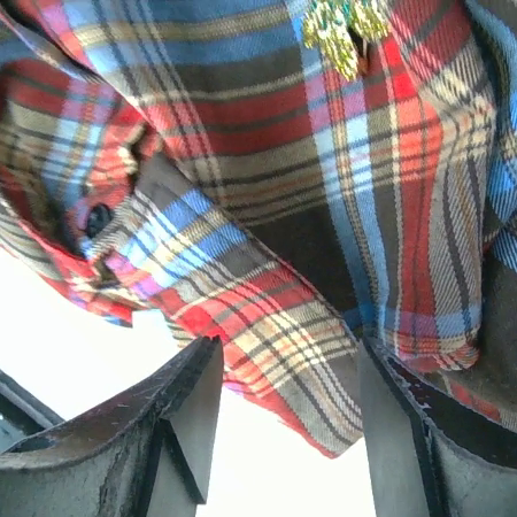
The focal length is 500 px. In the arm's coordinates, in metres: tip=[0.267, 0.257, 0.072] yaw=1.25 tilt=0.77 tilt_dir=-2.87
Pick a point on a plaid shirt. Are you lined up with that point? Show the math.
Plaid shirt: pixel (496, 207)
Spot straight below the gripper: (315, 327)
Offset right in the image ~ 0.053 m
Offset up in the image ~ 0.043 m
Image right, in the arm's axes = (cos(yaw), sin(yaw)) = (cos(1.25), sin(1.25)) = (0.315, 0.949)
Image up, in the arm's axes = (-sin(yaw), cos(yaw)) = (-0.949, 0.315)
Move = offset right * image right + offset up * image up = 0.053 * (0.315, 0.949) + 0.043 * (-0.949, 0.315) = (-0.024, 0.064) m
Goal = tip + move = (0.267, 0.257) + (-0.024, 0.064) = (0.243, 0.321) m
Length of the move = sqrt((-0.024)**2 + 0.064**2) = 0.068 m
Lined up (within 0.02 m)? 0.068 >= 0.02, so no
